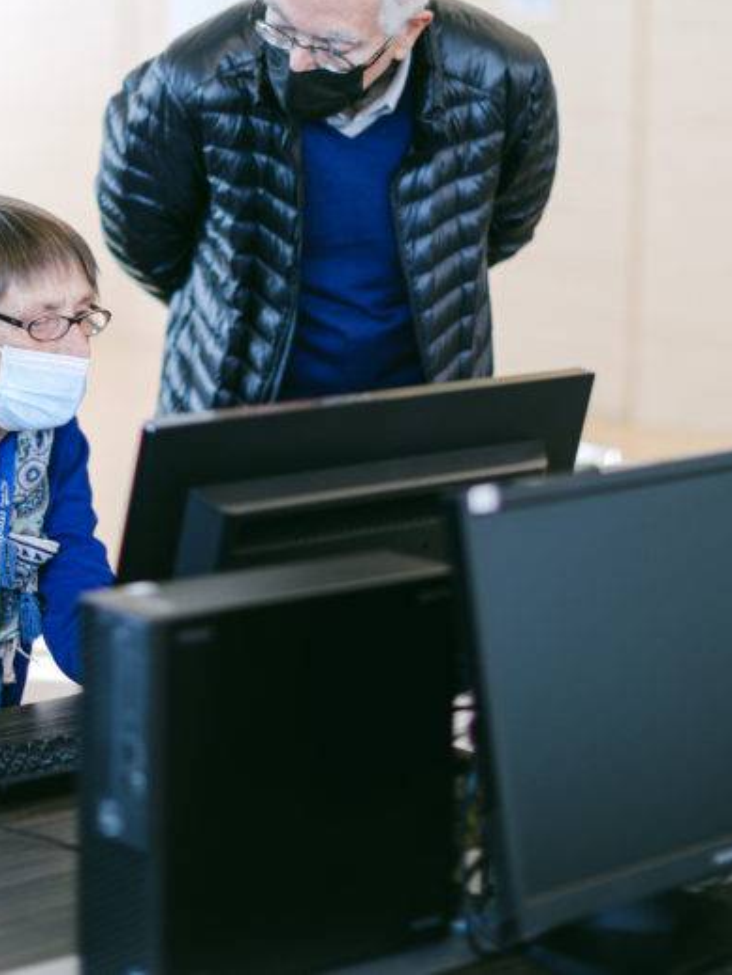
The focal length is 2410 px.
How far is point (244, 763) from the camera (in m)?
1.82
